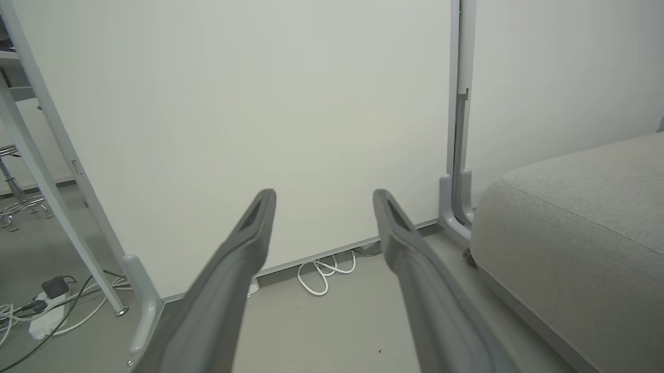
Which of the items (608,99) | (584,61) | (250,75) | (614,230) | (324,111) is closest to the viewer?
(614,230)

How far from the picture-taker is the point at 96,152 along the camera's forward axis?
551 mm

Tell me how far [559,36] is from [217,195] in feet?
3.696

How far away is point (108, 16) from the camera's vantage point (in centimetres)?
47.5

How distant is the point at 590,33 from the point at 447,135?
0.598 m

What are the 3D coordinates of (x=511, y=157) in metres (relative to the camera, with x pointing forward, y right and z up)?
(0.882, 0.634, 0.076)

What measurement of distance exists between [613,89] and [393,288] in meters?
1.110

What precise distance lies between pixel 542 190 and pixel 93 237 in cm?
180.0

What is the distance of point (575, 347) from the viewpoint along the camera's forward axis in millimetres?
398

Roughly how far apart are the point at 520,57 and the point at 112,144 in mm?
1118

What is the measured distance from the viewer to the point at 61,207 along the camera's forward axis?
2.198ft

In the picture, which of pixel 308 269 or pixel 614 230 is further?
pixel 308 269

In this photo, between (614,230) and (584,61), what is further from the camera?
(584,61)

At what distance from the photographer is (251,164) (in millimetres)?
652

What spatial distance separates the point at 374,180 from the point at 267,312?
493 mm

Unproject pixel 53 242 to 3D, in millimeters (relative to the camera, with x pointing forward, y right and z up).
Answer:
(1320, -1543, -354)

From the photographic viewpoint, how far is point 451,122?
2.520 ft

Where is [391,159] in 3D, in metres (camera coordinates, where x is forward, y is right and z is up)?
(0.757, 0.180, 0.058)

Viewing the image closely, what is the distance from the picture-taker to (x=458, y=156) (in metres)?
0.823

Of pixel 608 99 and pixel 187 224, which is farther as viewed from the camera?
pixel 608 99

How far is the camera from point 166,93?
54.9 centimetres

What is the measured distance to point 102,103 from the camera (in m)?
0.523

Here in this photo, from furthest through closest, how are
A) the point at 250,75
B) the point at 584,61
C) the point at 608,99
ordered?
the point at 608,99 > the point at 584,61 > the point at 250,75
